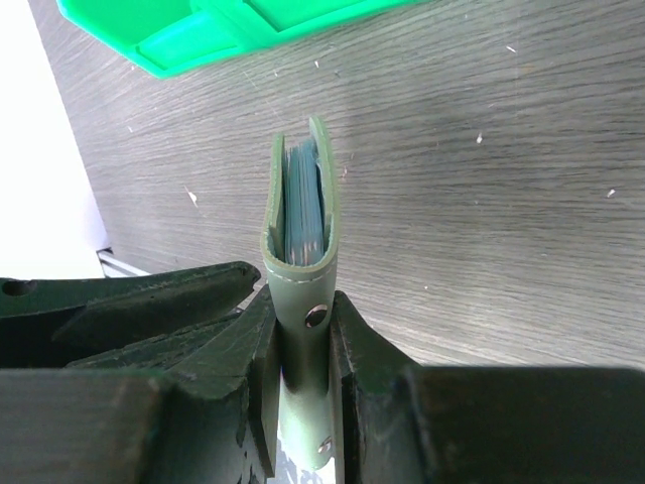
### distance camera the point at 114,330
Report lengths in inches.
approx. 5.9 in

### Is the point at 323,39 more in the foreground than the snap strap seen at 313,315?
no

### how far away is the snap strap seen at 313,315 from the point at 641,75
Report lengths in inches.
approx. 4.7 in

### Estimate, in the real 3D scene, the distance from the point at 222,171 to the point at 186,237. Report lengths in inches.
approx. 4.6 in

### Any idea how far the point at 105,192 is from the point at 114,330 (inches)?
approx. 18.8 in

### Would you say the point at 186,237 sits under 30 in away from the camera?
yes

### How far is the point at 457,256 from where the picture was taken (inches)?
approx. 7.7 in

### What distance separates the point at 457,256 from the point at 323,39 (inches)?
approx. 4.8 in

